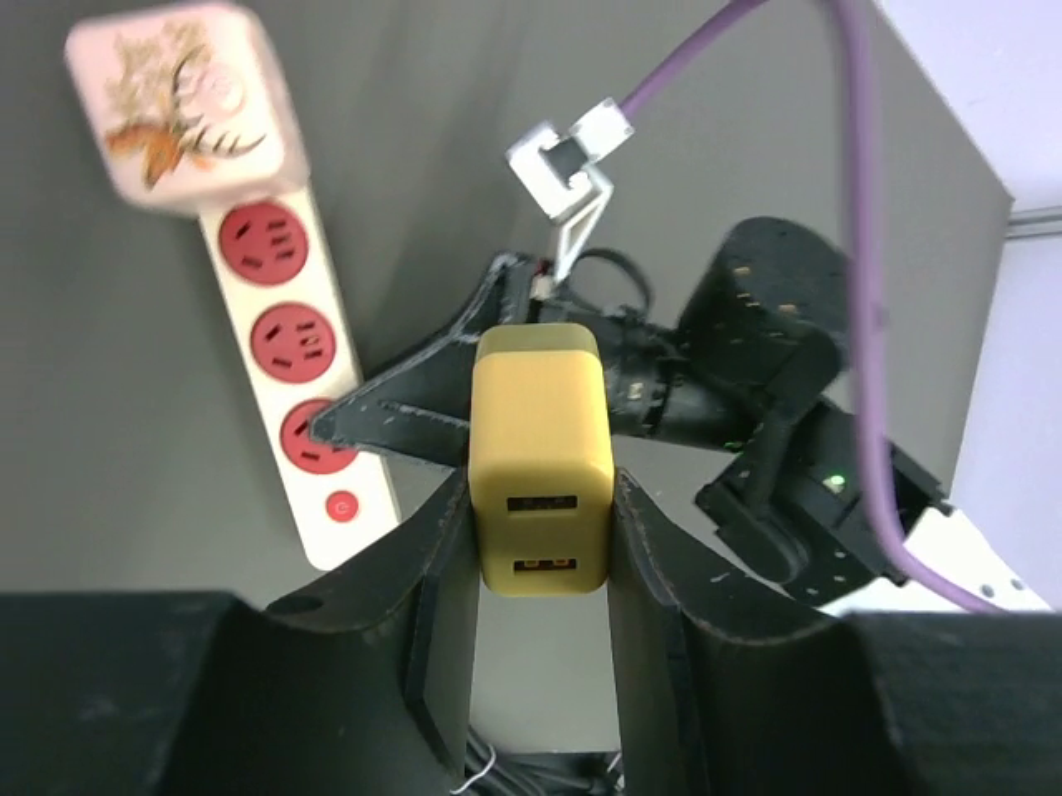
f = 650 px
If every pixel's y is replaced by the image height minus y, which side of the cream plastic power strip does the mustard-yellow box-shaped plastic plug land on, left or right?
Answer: right
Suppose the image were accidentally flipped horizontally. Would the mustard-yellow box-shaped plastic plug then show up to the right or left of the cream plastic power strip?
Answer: left
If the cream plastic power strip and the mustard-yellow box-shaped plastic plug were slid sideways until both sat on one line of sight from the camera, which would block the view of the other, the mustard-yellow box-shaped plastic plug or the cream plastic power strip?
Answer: the mustard-yellow box-shaped plastic plug
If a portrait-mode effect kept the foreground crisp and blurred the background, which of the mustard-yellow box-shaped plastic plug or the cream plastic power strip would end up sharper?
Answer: the mustard-yellow box-shaped plastic plug
